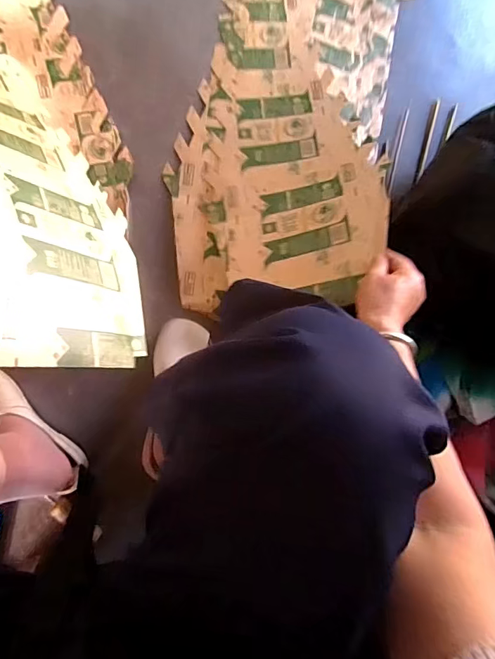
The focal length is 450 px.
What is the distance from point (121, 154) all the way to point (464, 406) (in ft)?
2.175

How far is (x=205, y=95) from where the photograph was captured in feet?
2.303

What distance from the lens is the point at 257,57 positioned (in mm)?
719

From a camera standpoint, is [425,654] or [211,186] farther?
[211,186]

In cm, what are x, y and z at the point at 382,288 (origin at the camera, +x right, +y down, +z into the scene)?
(14.3, -4.6, 50.1)

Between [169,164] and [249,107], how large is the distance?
159 millimetres

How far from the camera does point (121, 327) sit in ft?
1.490

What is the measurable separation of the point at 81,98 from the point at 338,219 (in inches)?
17.13

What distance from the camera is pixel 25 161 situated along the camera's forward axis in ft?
1.516

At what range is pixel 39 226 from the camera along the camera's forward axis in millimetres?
418

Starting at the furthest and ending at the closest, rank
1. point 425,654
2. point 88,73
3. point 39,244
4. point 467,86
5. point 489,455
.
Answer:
1. point 467,86
2. point 489,455
3. point 88,73
4. point 39,244
5. point 425,654

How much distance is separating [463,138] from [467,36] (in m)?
0.349

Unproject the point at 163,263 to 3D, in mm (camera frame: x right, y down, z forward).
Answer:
(-140, -109, 713)

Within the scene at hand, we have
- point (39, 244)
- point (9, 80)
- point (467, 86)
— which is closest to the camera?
point (39, 244)

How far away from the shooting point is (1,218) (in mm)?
380

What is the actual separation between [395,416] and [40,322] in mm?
298

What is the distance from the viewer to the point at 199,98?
70.1cm

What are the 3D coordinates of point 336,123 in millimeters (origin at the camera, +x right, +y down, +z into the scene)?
(134, -322, 694)

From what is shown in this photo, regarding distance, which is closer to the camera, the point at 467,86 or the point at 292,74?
the point at 292,74

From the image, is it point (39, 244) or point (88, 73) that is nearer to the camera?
point (39, 244)

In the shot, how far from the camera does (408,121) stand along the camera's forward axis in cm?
79.0

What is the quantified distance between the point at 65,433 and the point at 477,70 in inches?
37.00

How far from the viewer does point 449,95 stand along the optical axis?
811mm
